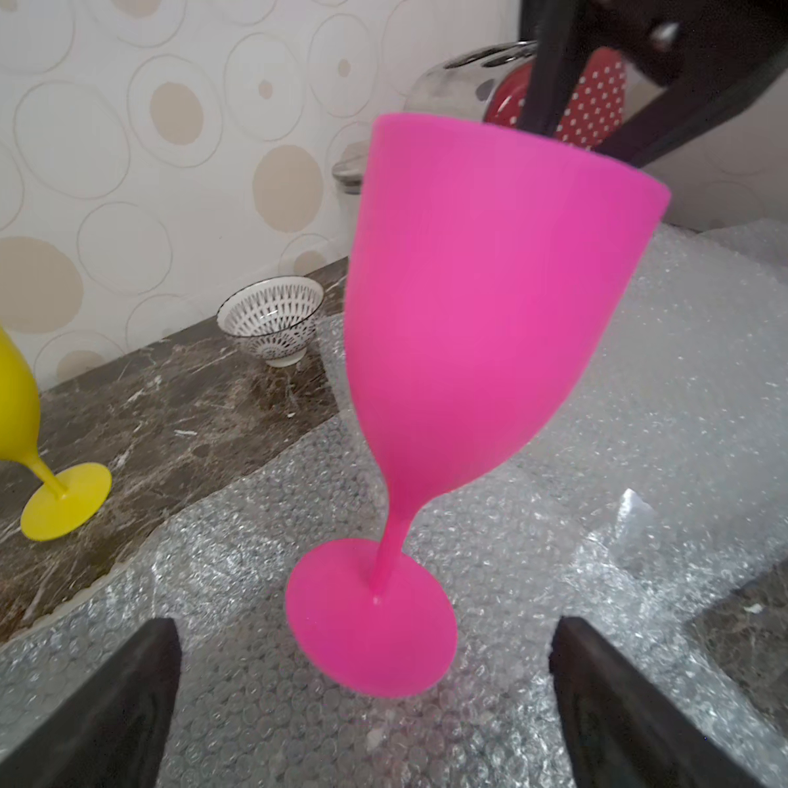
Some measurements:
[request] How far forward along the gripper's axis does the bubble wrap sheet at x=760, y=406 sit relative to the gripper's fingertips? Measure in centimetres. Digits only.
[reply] 21.2
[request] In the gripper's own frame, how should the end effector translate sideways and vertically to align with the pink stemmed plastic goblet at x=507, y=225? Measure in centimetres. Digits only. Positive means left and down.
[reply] [-3.2, -7.5]
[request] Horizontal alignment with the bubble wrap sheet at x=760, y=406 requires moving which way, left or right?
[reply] right
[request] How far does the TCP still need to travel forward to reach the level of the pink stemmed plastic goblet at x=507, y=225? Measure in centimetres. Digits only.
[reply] 4.0
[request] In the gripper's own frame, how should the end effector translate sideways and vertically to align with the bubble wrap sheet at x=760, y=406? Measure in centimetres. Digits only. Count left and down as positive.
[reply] [-28.2, 6.1]
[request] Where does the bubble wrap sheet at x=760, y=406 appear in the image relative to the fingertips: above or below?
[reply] above
